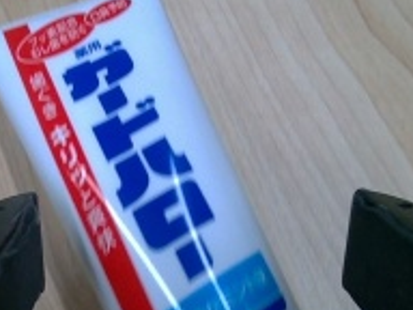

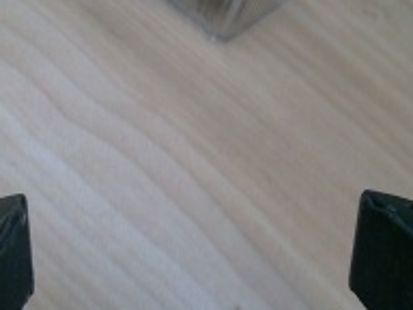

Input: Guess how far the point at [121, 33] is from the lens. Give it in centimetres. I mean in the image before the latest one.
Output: Approx. 11.6 centimetres
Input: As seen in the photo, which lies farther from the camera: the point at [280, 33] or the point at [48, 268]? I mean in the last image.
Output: The point at [280, 33]
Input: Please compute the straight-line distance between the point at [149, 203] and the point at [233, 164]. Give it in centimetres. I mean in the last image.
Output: Approx. 4.1 centimetres
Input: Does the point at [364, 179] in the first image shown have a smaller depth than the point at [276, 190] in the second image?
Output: Yes
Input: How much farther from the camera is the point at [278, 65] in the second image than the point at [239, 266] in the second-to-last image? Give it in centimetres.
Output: 13.4 centimetres
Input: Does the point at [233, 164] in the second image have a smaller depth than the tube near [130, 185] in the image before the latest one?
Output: No
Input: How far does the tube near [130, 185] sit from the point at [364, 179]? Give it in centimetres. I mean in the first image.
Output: Approx. 8.4 centimetres
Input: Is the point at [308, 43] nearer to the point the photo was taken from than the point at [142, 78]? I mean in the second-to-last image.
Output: No
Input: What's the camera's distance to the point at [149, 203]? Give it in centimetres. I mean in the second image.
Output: Approx. 16.9 centimetres
